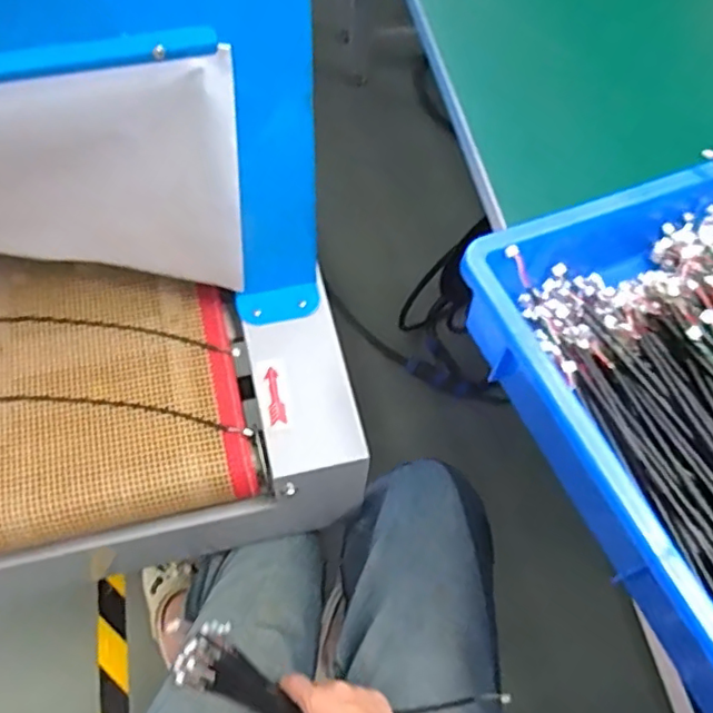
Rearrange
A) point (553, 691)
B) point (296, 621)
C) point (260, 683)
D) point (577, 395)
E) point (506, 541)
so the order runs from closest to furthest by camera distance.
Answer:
point (577, 395)
point (260, 683)
point (296, 621)
point (553, 691)
point (506, 541)

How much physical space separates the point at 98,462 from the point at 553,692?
32.83 inches

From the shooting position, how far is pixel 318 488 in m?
0.587

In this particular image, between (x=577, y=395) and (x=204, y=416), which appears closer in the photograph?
(x=577, y=395)

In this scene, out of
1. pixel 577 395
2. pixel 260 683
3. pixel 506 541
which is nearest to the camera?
pixel 577 395

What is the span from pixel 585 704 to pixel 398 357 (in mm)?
656

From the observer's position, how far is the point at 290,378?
58.9 cm

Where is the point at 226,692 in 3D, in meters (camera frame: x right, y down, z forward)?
(-0.112, 0.288, 0.550)

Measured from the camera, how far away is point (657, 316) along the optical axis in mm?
405

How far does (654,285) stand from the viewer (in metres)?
0.410

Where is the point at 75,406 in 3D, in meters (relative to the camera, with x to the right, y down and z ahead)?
(-0.253, 0.045, 0.586)

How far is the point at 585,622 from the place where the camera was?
104.8 cm

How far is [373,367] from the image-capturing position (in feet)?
4.178

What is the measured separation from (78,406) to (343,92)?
1243mm

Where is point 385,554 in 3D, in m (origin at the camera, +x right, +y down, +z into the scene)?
(0.026, 0.183, 0.598)

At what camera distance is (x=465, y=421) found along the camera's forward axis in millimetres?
1235

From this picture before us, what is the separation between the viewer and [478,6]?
131.1cm

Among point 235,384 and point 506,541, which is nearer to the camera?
point 235,384

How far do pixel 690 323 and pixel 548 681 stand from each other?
0.850 metres

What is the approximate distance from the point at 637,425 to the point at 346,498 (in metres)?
0.330

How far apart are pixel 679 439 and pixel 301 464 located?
0.295 meters

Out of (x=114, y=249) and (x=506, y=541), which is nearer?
(x=114, y=249)

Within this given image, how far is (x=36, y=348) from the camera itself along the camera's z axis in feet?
2.027
